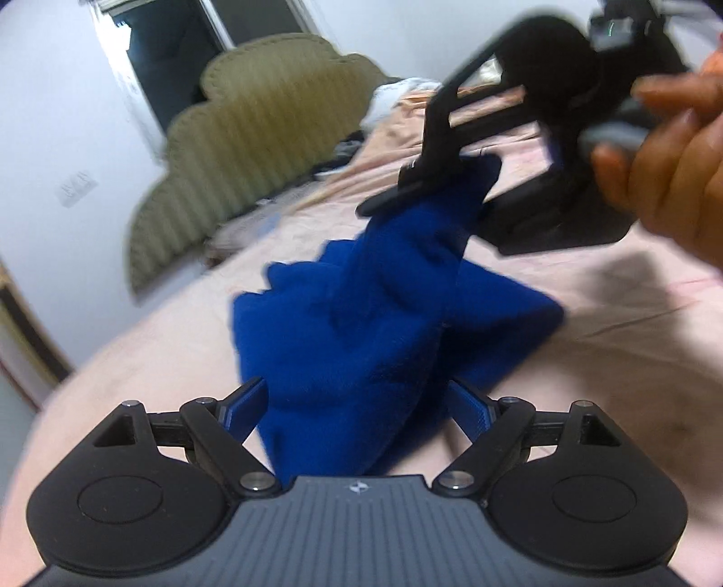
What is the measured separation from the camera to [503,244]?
163mm

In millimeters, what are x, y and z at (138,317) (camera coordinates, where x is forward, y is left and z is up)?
(1242, 952, -78)

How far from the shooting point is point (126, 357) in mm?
477

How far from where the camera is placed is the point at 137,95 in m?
1.06

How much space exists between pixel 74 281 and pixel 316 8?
187.3cm

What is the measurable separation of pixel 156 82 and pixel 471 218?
168.3 cm

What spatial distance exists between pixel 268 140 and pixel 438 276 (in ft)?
5.02

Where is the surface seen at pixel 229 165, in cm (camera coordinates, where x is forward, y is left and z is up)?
(135.1, 57.4, 59.3)

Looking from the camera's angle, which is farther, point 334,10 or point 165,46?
point 334,10

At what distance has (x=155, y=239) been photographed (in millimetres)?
1218

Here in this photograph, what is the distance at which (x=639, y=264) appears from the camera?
185 millimetres

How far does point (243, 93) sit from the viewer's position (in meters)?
1.30

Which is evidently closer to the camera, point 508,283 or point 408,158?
point 508,283

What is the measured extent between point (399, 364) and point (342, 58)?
1.98 meters

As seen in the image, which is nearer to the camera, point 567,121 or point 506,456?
point 506,456

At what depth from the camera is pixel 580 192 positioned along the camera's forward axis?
0.13 m

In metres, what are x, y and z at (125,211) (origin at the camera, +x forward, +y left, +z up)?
(1.144, 0.978, 0.368)

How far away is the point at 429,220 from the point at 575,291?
12.6 centimetres

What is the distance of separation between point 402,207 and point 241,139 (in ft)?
4.83

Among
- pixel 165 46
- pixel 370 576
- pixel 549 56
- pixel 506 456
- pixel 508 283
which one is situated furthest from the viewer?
pixel 165 46

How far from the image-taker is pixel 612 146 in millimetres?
91

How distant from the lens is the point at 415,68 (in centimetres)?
192.6

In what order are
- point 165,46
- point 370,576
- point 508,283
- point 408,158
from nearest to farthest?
1. point 370,576
2. point 508,283
3. point 408,158
4. point 165,46
